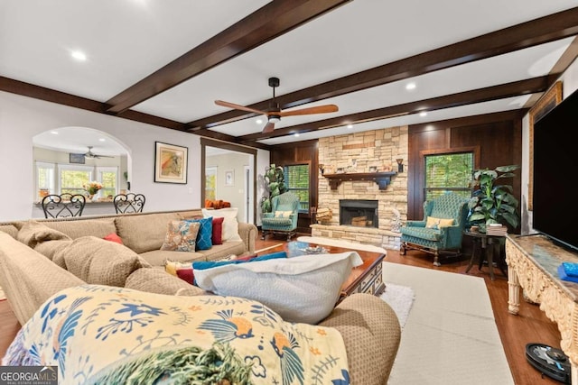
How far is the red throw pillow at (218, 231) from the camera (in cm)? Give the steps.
Edges: (218, 217), (217, 244)
True span ≈ 34.9 cm
Span in pixels = √((218 − 217)² + (244 − 217)²) = 27 px
Focal length ≈ 250 px
Distance = focal length × true span / span in pixels = 250 × 34.9 / 27 = 323.1 cm
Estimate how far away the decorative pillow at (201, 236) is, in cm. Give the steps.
Edges: (200, 218), (200, 250)
True span ≈ 38.2 cm
Span in pixels = 250 − 218 = 32 px
Distance = focal length × true span / span in pixels = 250 × 38.2 / 32 = 298.4 cm
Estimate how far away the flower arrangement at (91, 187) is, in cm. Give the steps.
Edges: (83, 187), (102, 187)
True span ≈ 34.9 cm
Span in pixels = 102 − 83 = 19 px
Distance = focal length × true span / span in pixels = 250 × 34.9 / 19 = 459.2 cm
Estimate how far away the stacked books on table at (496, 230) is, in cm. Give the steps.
Edges: (486, 229), (507, 230)
True span ≈ 28.7 cm
Span in pixels = √((507 − 486)² + (230 − 229)²) = 21 px
Distance = focal length × true span / span in pixels = 250 × 28.7 / 21 = 341.7 cm
